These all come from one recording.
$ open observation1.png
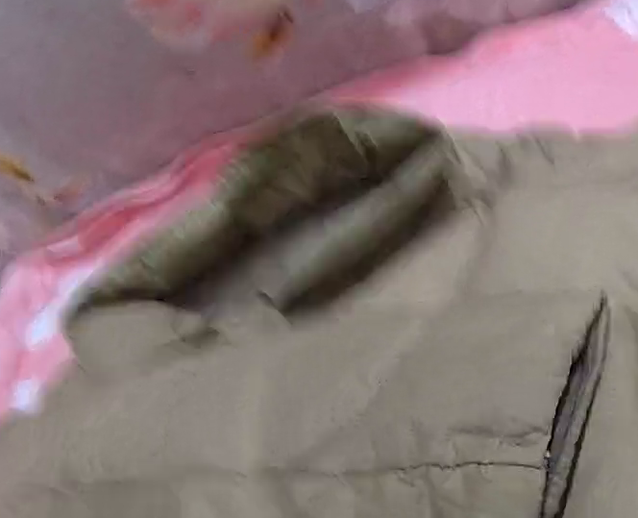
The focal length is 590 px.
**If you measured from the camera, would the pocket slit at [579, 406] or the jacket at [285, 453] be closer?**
pocket slit

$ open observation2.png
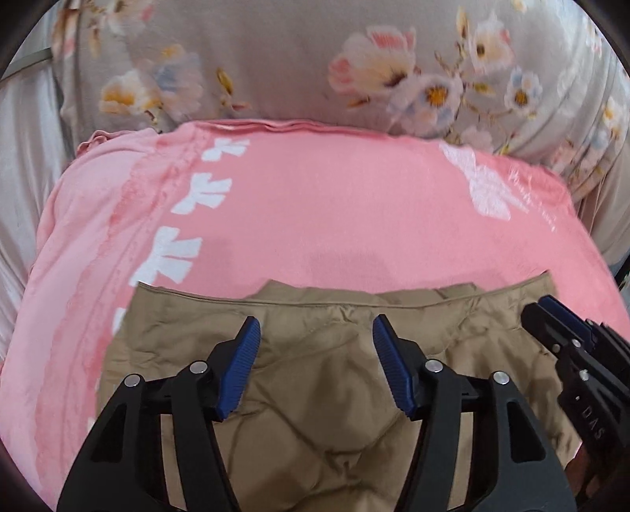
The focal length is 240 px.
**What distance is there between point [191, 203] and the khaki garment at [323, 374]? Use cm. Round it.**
35

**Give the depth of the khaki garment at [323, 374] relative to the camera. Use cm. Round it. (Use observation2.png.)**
18

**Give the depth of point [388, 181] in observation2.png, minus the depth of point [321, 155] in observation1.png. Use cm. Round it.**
12

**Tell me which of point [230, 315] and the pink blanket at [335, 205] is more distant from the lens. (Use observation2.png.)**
pink blanket at [335, 205]

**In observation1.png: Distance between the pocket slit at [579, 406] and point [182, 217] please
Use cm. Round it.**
26

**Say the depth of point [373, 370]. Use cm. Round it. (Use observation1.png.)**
19

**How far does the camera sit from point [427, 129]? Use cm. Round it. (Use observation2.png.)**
53

